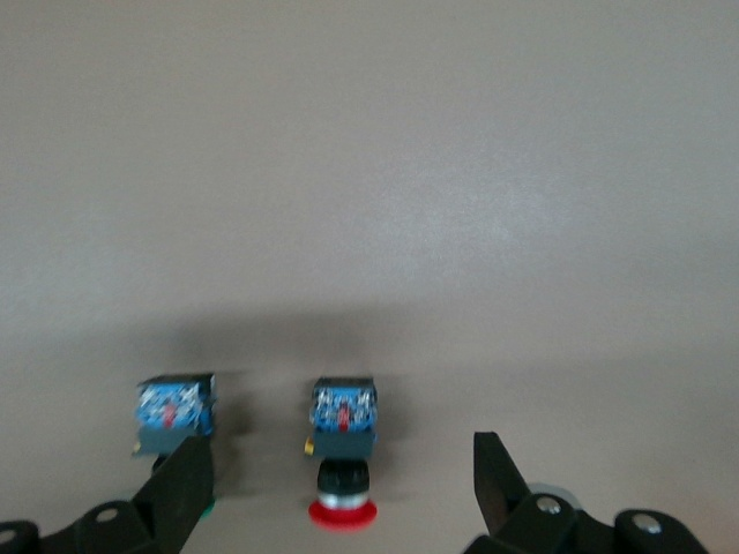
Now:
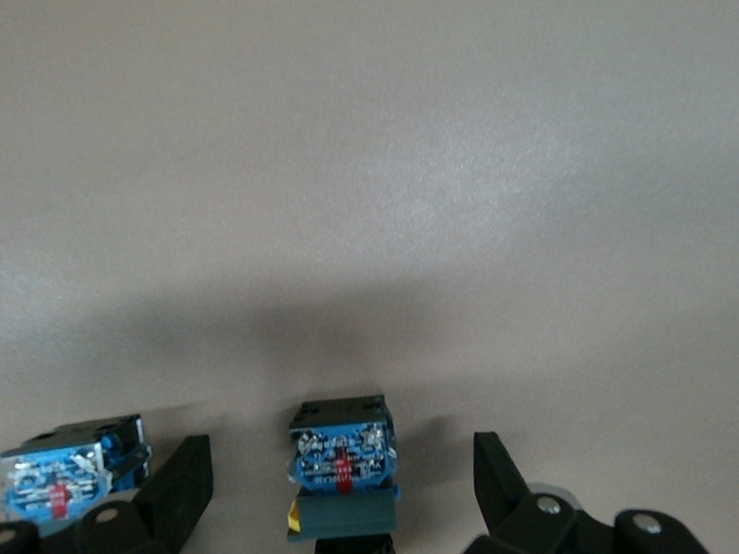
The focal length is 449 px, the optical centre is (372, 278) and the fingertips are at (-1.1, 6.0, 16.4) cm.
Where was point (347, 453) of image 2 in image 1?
[347, 407]
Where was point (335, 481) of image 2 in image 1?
[338, 424]
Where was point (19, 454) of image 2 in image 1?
[147, 385]
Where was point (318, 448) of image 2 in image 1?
[329, 402]
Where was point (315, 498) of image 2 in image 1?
[324, 433]
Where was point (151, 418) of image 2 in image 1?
[221, 376]
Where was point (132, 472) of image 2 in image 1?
[207, 408]
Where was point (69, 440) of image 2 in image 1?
[178, 380]
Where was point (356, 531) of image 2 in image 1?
[347, 456]
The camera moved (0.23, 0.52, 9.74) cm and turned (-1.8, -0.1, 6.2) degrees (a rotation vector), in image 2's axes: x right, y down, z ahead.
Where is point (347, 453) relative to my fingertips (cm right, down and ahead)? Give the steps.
In image 1: (347, 407)
Lens distortion: small
Without the rotation = (347, 407) rotated by (1.8, 0.1, -6.2) degrees = (361, 394)
Parallax in y = 394 - 453 = -59 px
Pixels from centre = 394 - 278 = 116 px
Depth = (focal length × move down - pixels from centre × move ahead) / parallax = (449 × 0.52 - 116 × 9.74) / (-59) = (233.48 - 1129.84) / (-59) = -896.36 / (-59) = 15.2 cm
Right of the camera = (x - centre x) × depth / focal length = (347 - 372) × 15.2 / 449 = -0.8 cm
Down from the camera = (y - centre y) × depth / focal length = (453 - 278) × 15.2 / 449 = 5.9 cm
Offset = (right, down, depth) - fingertips = (-0.8, 5.9, 15.2) - (-1.1, 6.0, 16.4) = (0.3, -0.1, -1.2) cm
Would the fingertips close on that exact spot? yes
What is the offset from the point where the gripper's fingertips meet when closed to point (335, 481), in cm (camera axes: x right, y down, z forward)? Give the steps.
In image 1: (338, 424)
Lens distortion: small
Without the rotation = (338, 424) rotated by (1.8, 0.1, -6.2) degrees = (354, 411)
Parallax in y = 411 - 481 = -70 px
Pixels from centre = 411 - 278 = 133 px
Depth = (focal length × move down - pixels from centre × move ahead) / parallax = (449 × 0.52 - 133 × 9.74) / (-70) = (233.48 - 1295.42) / (-70) = -1061.94 / (-70) = 15.2 cm
Right of the camera = (x - centre x) × depth / focal length = (335 - 372) × 15.2 / 449 = -1.3 cm
Down from the camera = (y - centre y) × depth / focal length = (481 - 278) × 15.2 / 449 = 6.9 cm
Offset = (right, down, depth) - fingertips = (-1.3, 6.9, 15.2) - (-1.1, 6.0, 16.4) = (-0.2, 0.9, -1.2) cm
Would the fingertips close on that exact spot? yes
